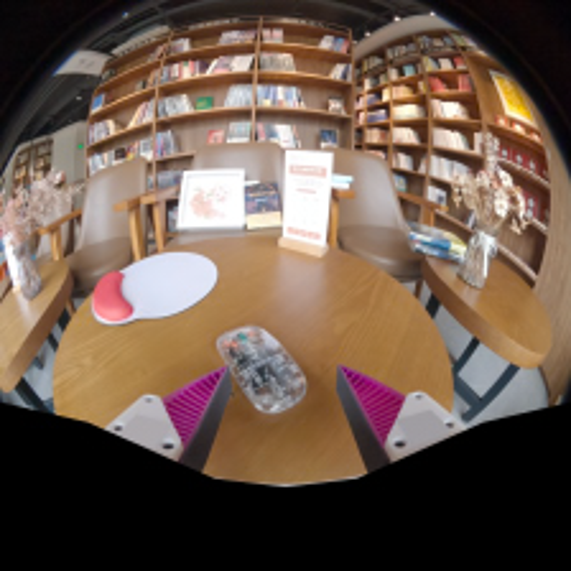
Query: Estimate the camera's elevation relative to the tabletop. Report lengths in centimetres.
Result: About 19.9 cm
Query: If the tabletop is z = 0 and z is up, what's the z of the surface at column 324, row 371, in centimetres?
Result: About 0.0 cm
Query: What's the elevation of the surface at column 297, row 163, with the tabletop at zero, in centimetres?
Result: About 19.0 cm
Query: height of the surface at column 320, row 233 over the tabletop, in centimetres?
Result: About 4.8 cm
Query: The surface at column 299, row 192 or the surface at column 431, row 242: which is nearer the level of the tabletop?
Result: The surface at column 431, row 242
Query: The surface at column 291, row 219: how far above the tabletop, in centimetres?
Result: About 6.4 cm
